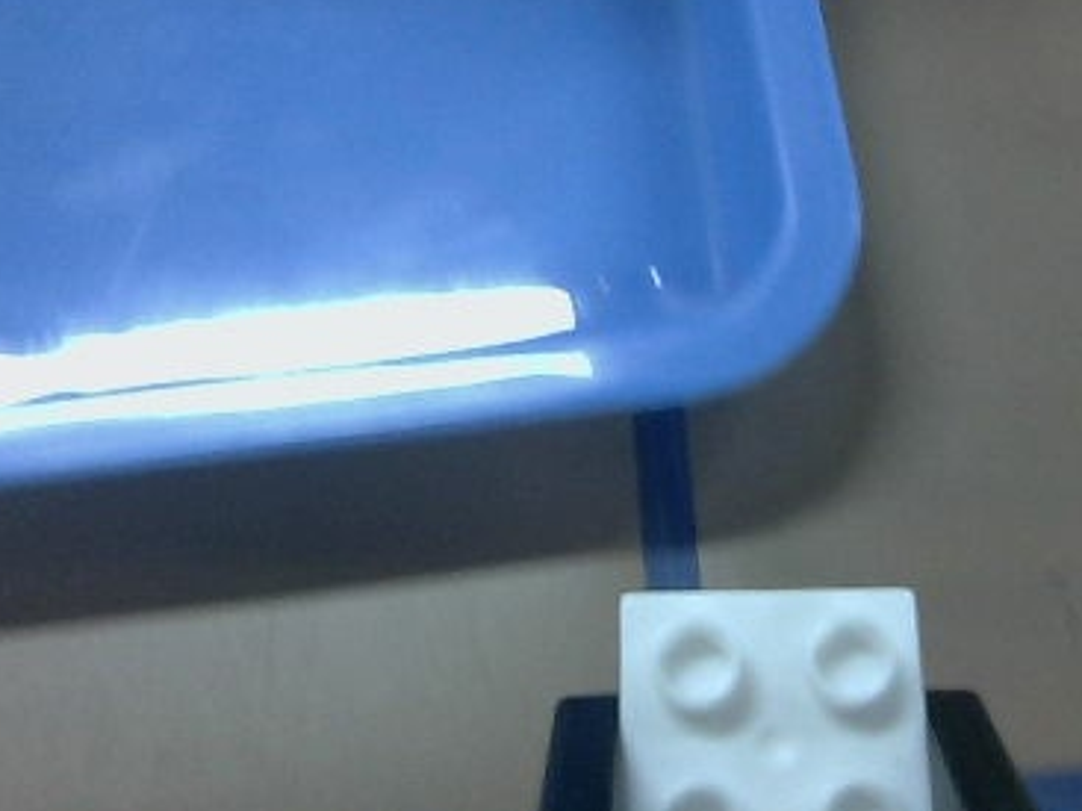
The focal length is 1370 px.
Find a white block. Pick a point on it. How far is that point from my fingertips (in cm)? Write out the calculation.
Where the fingertips would meet: pixel (767, 783), depth ≈ 16.0 cm
White block: pixel (773, 729), depth ≈ 14.4 cm
Forward = object depth − fingertip depth = 14.4 − 16.0 = -1.6 cm
Right of the fingertips ≈ -0.1 cm
Down from the fingertips ≈ -1.1 cm
Straight-line distance = √(forward² + right² + down²) = √((-1.6)² + (-0.1)² + (-1.1)²) = 1.9 cm
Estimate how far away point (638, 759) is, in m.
0.142
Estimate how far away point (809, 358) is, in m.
0.265
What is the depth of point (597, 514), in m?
0.248
